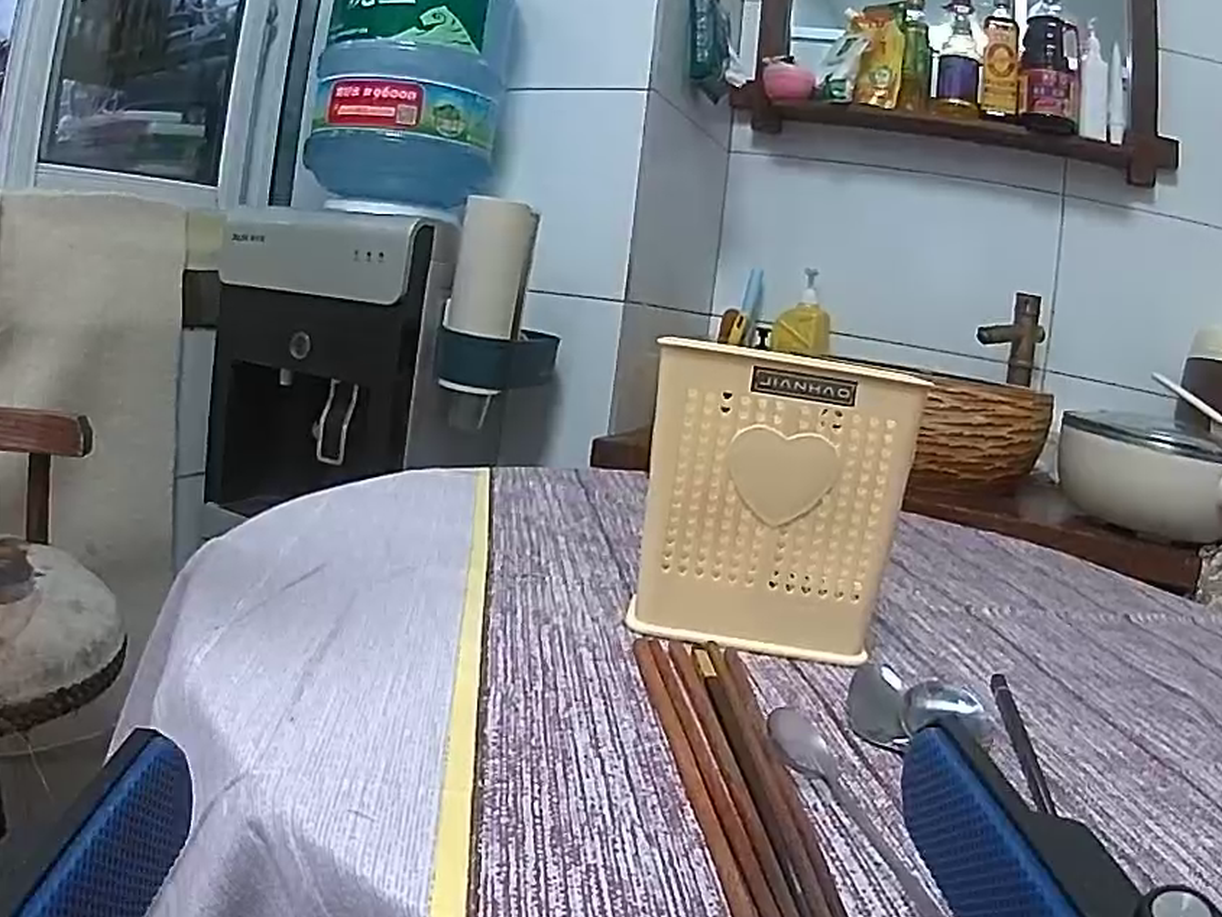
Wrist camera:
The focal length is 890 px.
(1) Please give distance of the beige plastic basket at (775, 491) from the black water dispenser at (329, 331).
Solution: 73.7 centimeters.
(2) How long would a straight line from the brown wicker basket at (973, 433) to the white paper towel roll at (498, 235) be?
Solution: 61.2 centimeters.
